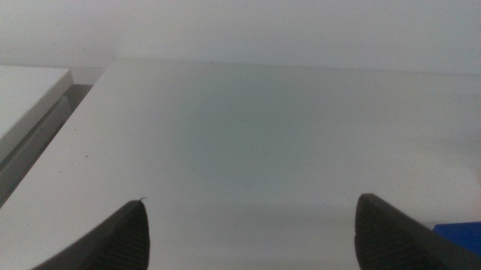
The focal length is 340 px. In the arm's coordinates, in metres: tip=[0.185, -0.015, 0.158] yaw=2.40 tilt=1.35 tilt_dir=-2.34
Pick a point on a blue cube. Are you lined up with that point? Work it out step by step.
Blue cube: pixel (459, 232)
Going straight down, the gripper lands: below the image
Error right in the image ≈ 0.172 m
Error up in the image ≈ 0.087 m
Image right, in the arm's axes = (cos(yaw), sin(yaw)) = (cos(2.40), sin(2.40)) = (-0.737, 0.675)
Image up, in the arm's axes = (-sin(yaw), cos(yaw)) = (-0.675, -0.737)
Move = error right × image right + error up × image up = 0.172 × (-0.737, 0.675) + 0.087 × (-0.675, -0.737) = (-0.185, 0.052) m
Goal = tip + move = (0.185, -0.015) + (-0.185, 0.052) = (0.000, 0.037) m
Distance to move = √((-0.185)² + 0.052²) = 0.192 m
Lined up (within 0.02 m)? 0.192 ≥ 0.02, so no
